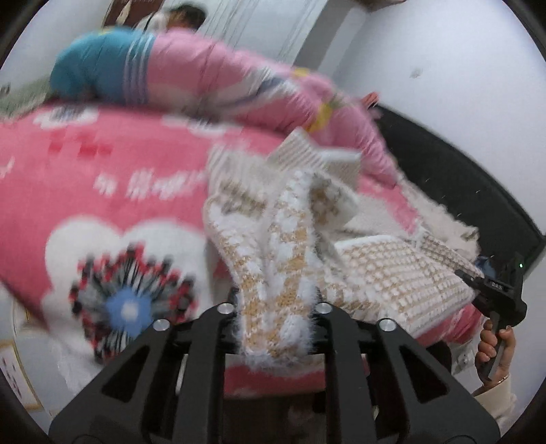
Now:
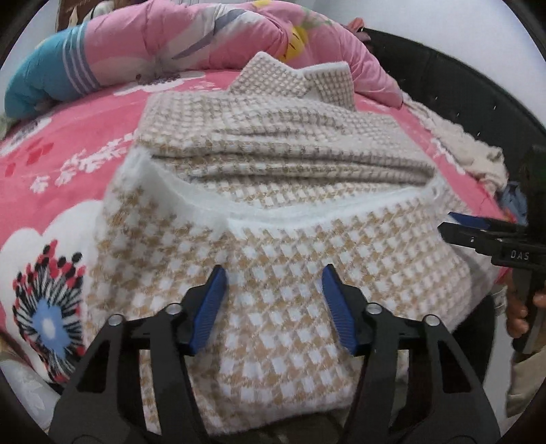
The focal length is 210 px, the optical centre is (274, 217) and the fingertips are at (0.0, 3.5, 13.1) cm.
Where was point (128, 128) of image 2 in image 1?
[191, 169]
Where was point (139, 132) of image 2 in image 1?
[213, 180]
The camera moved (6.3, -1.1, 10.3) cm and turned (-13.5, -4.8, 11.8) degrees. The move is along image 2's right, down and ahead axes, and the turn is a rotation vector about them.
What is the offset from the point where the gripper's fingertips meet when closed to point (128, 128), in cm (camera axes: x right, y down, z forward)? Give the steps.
Same point in image 1: (191, 169)
Lens distortion: too large to triangulate
Depth by eye ≈ 21.7 cm
Right of the camera ≈ -20.1 cm
Down from the camera ≈ -12.1 cm
From the fingertips = (right, down, depth) − fingertips = (-20.1, -12.1, 21.7) − (0.0, 3.5, 13.1) = (-20.1, -15.6, 8.6) cm
Is that point where the fingertips would close? no
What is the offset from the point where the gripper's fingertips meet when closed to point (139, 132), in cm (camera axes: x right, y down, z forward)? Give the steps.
Same point in image 1: (213, 180)
Lens distortion: too large to triangulate
Depth by eye ≈ 14.4 cm
Right of the camera ≈ -11.8 cm
Down from the camera ≈ -7.4 cm
From the fingertips = (right, down, depth) − fingertips = (-11.8, -7.4, 14.4) − (0.0, 3.5, 13.1) = (-11.8, -10.9, 1.3) cm
Is that point where the fingertips would close? no
